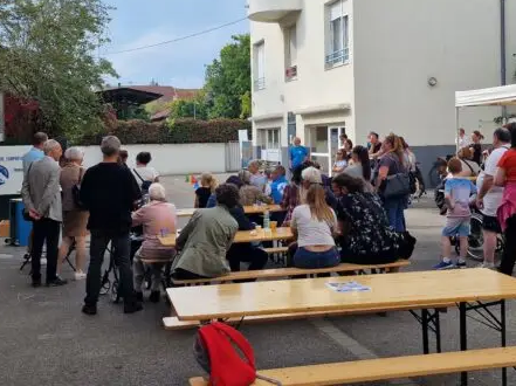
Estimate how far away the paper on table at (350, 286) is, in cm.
540.2
